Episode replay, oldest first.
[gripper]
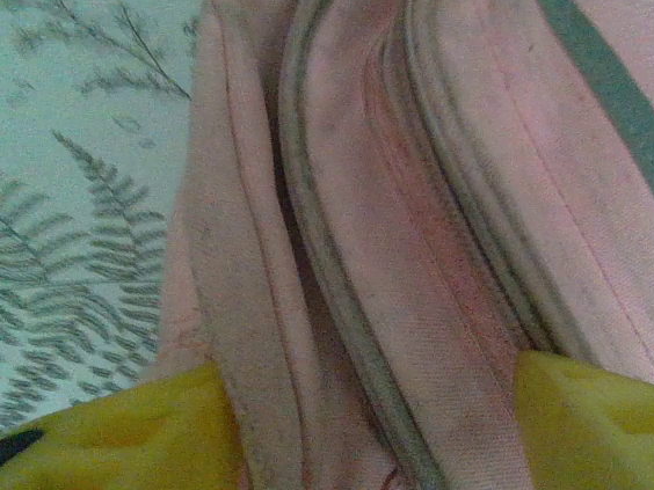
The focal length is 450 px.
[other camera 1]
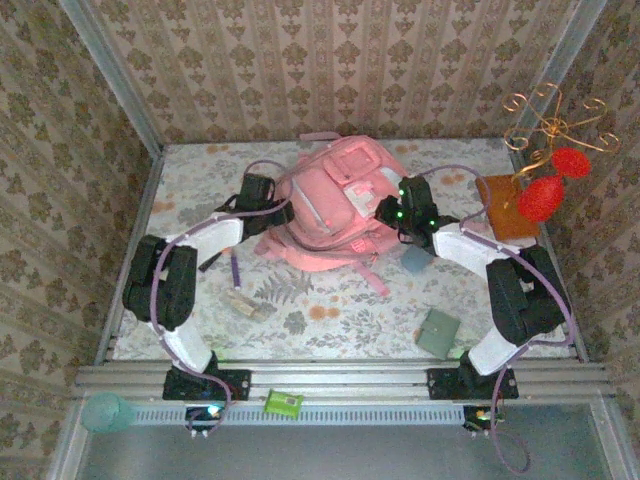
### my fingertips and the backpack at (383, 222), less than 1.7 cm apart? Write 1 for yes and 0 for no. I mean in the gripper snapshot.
0

